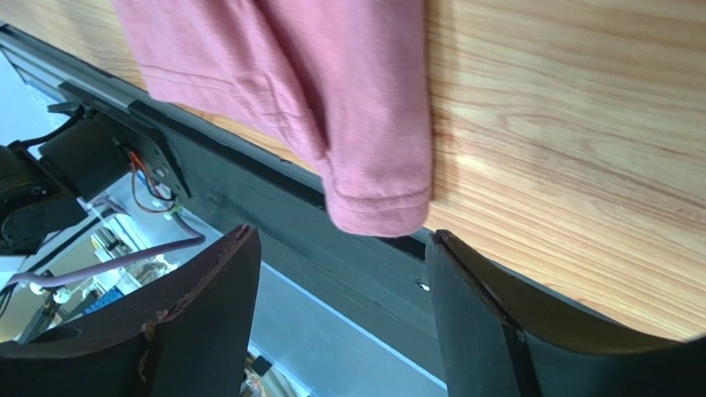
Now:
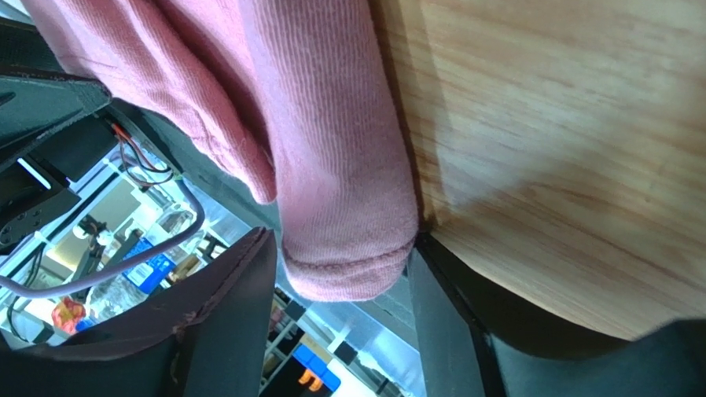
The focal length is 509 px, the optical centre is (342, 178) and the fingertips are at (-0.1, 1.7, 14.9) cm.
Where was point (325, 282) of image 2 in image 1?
[363, 214]
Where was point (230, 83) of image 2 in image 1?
[302, 73]
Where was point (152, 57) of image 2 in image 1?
[250, 51]
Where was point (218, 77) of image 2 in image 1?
[295, 68]
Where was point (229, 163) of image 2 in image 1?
[295, 129]
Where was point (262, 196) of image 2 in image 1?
[314, 154]
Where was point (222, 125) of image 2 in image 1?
[296, 98]
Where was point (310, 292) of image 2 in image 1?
[349, 226]
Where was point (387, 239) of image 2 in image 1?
[410, 179]
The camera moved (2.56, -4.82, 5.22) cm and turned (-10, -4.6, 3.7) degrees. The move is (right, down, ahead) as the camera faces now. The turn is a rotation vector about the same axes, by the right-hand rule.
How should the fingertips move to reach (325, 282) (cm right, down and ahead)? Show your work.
In image 1: (363, 214)
Lens distortion: small
Without the rotation = (363, 214) rotated by (10, 4.6, -3.7) degrees = (404, 122)
Disparity in y = 122 − 282 = -160 px
Pixels from centre = 122 − 178 = -56 px
Depth = (focal length × move down − pixels from centre × move ahead) / disparity = (509 × (-4.82) − (-56) × 5.22) / (-160) = (-2453.38 − (-292.32)) / (-160) = -2161.06 / (-160) = 13.5 cm
Right of the camera = (x − centre x) × depth / focal length = (325 − 342) × 13.5 / 509 = -0.5 cm
Down from the camera = (y − centre y) × depth / focal length = (282 − 178) × 13.5 / 509 = 2.8 cm
Offset = (right, down, depth) − fingertips = (-0.5, 2.8, 13.5) − (-0.1, 1.7, 14.9) = (-0.4, 1.1, -1.4) cm
Between the fingers? yes
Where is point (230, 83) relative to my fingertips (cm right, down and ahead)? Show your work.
In image 1: (302, 73)
Lens distortion: small
Without the rotation = (302, 73) rotated by (10, 4.6, -3.7) degrees = (332, -22)
Disparity in y = -22 − 83 = -105 px
Pixels from centre = -22 − 178 = -200 px
Depth = (focal length × move down − pixels from centre × move ahead) / disparity = (509 × (-4.82) − (-200) × 5.22) / (-105) = (-2453.38 − (-1044)) / (-105) = -1409.38 / (-105) = 13.4 cm
Right of the camera = (x − centre x) × depth / focal length = (230 − 342) × 13.4 / 509 = -2.9 cm
Down from the camera = (y − centre y) × depth / focal length = (83 − 178) × 13.4 / 509 = -2.5 cm
Offset = (right, down, depth) − fingertips = (-2.9, -2.5, 13.4) − (-0.1, 1.7, 14.9) = (-2.8, -4.2, -1.5) cm
Between the fingers? no
